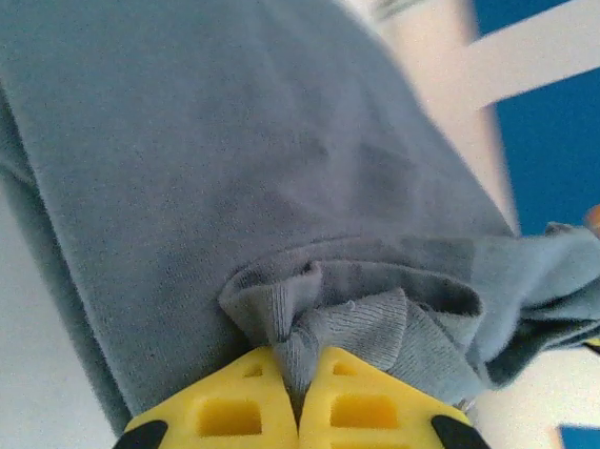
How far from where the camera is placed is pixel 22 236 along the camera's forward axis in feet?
0.684

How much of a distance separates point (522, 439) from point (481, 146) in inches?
19.79

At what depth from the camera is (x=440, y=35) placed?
732mm

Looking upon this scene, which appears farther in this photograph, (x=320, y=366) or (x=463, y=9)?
(x=463, y=9)

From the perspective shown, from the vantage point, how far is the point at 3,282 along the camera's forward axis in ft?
0.650

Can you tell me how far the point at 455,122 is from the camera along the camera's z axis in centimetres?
72.8

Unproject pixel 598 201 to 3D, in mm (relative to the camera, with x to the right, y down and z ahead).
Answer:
(449, -35, 623)

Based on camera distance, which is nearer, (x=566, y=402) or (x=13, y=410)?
(x=13, y=410)

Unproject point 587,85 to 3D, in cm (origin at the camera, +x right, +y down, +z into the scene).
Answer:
(43.3, -20.9, 62.1)

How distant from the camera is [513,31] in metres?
0.669

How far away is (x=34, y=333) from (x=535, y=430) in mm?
775

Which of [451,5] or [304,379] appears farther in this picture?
[451,5]

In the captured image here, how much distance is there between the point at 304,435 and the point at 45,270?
20.2cm

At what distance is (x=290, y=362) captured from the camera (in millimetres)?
83

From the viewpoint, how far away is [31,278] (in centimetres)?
20.8

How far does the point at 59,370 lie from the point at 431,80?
2.389 feet

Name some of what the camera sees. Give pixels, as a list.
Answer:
- t-shirt (219, 167)

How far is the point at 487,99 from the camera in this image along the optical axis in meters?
0.697
